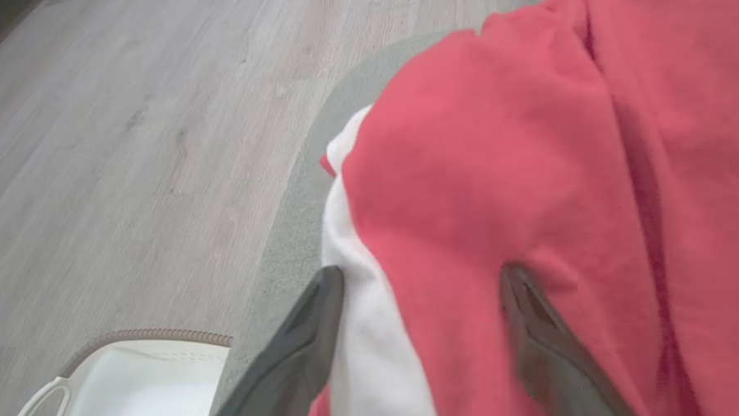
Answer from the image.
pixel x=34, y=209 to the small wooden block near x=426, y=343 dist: Not in the image.
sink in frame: Nope.
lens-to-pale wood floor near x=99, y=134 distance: 1113 millimeters.
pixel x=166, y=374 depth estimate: 505 millimeters.
